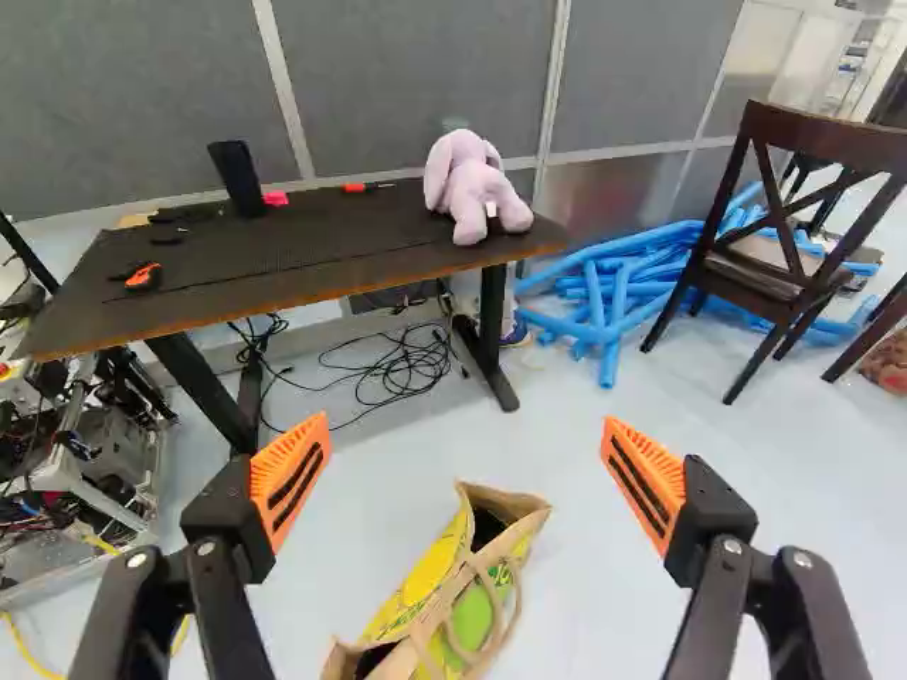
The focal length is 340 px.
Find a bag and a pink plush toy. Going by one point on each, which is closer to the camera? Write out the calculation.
Bag: at (445, 624), depth ≈ 59.1 cm
Pink plush toy: at (464, 177), depth ≈ 74.7 cm
Comparison: 59.1 < 74.7
Closer: bag
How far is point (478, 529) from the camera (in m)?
0.880
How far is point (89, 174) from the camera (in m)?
0.819
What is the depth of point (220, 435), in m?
1.127
